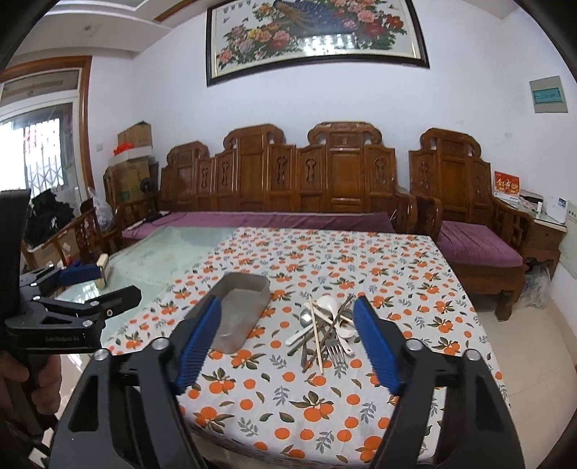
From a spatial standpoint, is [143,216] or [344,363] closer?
[344,363]

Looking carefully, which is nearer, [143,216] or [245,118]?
[245,118]

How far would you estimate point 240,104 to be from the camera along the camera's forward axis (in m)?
1.537

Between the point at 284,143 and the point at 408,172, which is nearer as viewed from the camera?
the point at 408,172

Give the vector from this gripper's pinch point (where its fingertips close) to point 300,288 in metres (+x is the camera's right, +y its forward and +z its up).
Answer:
(0.035, 0.443, -0.080)

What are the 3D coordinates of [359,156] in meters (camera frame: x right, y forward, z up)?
(0.498, 1.393, 0.602)

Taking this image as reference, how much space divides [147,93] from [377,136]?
242.2cm

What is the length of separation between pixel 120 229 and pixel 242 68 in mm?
1744

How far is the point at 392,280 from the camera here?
560 mm

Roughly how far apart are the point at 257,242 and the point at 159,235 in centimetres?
58.8

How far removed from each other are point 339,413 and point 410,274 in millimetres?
456

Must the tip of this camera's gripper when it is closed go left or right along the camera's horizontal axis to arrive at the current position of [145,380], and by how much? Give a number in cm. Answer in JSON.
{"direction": "left", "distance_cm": 4.9}

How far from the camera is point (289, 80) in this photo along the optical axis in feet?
4.448

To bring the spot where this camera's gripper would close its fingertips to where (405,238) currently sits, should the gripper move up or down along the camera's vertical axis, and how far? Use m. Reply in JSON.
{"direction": "up", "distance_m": 0.056}

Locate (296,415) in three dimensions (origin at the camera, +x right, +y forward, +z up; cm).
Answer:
(1.4, 26.0, -25.8)

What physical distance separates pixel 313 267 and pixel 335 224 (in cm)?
69.5

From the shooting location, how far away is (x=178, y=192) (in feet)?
6.309

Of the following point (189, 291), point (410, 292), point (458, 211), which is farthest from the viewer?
point (458, 211)

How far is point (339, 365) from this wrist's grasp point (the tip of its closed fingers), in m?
0.293

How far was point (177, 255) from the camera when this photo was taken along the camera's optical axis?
2.663 ft

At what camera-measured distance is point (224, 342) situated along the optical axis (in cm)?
36.8

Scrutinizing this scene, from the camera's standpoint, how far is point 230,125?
163.3cm

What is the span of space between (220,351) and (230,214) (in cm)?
137.6

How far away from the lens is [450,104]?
1.041 meters

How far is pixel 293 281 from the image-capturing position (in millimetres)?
601

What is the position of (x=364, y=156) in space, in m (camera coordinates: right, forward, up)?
(0.534, 1.380, 0.601)

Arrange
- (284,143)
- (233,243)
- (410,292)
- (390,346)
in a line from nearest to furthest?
(390,346) < (410,292) < (233,243) < (284,143)
